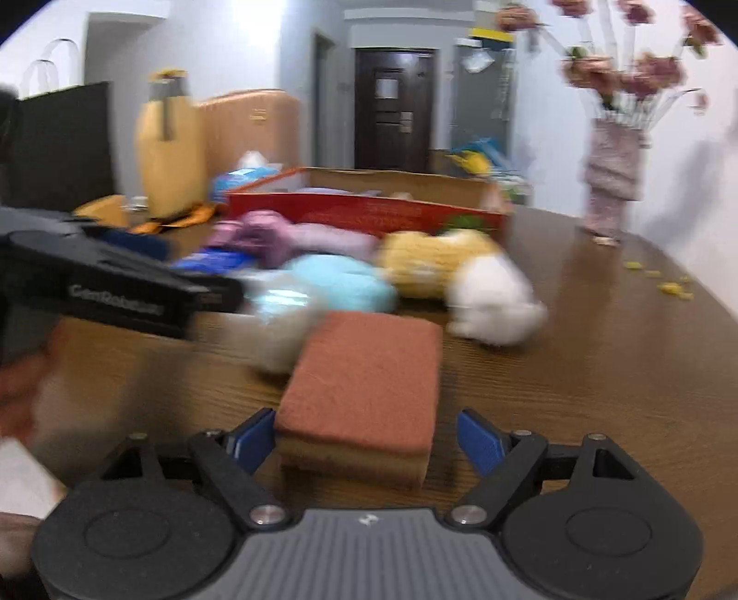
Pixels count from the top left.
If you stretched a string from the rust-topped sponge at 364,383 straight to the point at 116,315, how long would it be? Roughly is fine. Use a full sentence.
The estimated distance from the point at 116,315 to the rust-topped sponge at 364,383 is 107mm.

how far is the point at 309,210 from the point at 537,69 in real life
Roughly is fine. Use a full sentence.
The direct distance between the point at 537,69 and the point at 309,210 works out to 2299mm.

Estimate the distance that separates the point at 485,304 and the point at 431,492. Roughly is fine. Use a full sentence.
As the crow flies, the point at 485,304 to the point at 431,492 is 135mm.

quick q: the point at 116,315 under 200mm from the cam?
yes

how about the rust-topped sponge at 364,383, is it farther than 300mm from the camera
no

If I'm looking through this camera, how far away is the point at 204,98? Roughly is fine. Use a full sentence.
Measured from the camera, the point at 204,98 is 2351mm away.

